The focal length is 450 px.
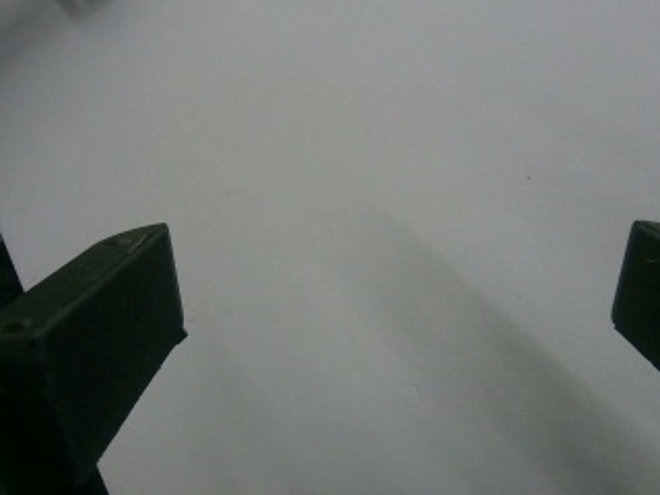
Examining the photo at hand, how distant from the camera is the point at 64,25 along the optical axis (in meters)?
0.357

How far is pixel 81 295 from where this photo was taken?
65 mm

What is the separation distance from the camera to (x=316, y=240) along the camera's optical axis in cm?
18.5

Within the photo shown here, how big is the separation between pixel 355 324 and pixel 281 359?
30mm

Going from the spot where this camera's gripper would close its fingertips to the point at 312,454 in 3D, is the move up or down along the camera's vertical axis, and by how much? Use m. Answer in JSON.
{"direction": "down", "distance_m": 0.061}

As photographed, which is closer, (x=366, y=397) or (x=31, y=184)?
(x=366, y=397)

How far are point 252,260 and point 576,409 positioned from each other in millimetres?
130

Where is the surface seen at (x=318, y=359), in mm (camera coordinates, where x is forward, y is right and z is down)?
(160, -4, 40)

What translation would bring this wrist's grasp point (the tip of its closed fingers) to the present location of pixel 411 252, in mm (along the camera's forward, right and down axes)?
(56, 13, -5)

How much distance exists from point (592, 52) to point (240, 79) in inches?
6.96

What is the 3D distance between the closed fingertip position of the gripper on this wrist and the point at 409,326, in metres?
0.049

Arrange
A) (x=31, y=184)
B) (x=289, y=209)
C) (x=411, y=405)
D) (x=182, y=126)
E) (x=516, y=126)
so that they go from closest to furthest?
(x=411, y=405) → (x=516, y=126) → (x=289, y=209) → (x=182, y=126) → (x=31, y=184)

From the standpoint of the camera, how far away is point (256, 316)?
7.01 inches

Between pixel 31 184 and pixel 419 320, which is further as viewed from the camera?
pixel 31 184

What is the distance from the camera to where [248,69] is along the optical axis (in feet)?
0.835

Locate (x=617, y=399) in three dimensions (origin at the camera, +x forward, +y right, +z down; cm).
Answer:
(12.1, 8.2, 4.3)

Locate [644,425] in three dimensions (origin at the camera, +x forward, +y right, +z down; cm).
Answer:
(11.6, 8.6, 4.9)

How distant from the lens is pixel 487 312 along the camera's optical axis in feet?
0.480

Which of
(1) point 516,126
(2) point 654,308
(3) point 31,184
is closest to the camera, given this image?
(2) point 654,308

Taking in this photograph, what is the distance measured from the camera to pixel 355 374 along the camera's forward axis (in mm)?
153

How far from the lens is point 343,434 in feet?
0.476

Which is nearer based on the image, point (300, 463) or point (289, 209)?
point (300, 463)

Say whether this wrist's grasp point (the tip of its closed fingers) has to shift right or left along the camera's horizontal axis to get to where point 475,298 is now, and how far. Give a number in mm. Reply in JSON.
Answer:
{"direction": "right", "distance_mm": 32}

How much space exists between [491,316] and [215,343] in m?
0.105

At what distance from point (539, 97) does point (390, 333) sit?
0.115 metres

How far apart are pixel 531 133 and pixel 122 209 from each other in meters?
0.198

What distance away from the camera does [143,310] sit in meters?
0.079
